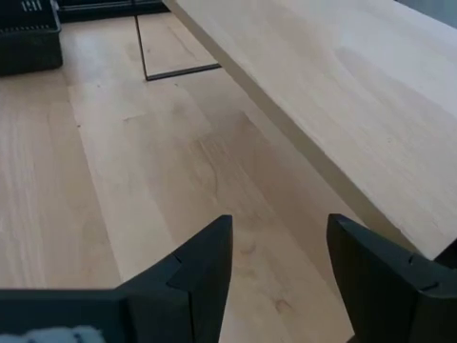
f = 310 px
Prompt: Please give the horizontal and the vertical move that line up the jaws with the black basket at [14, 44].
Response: Left: 29.7 cm, up: 7.2 cm.

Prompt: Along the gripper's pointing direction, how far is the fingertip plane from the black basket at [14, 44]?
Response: Approx. 30.5 cm.

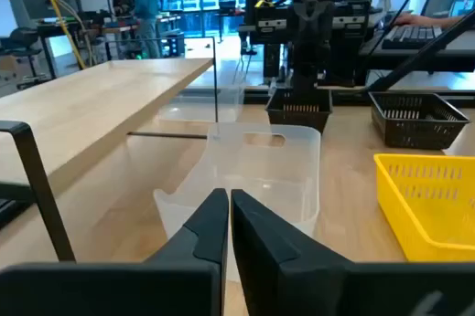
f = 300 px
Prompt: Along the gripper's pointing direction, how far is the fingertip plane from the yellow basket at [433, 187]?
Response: Approx. 21.9 cm.

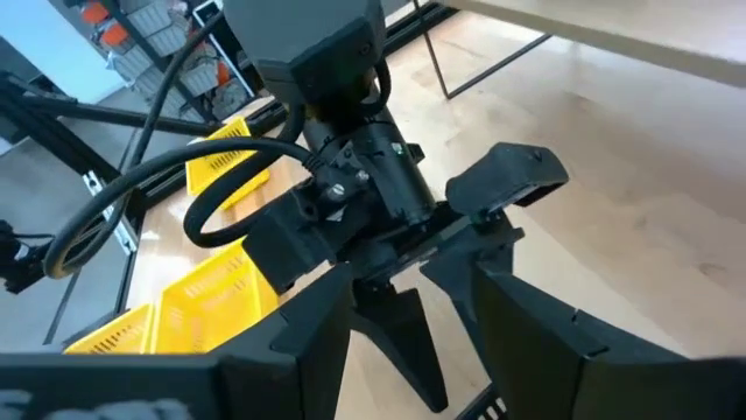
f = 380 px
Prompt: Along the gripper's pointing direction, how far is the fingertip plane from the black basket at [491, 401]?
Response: Approx. 7.9 cm.

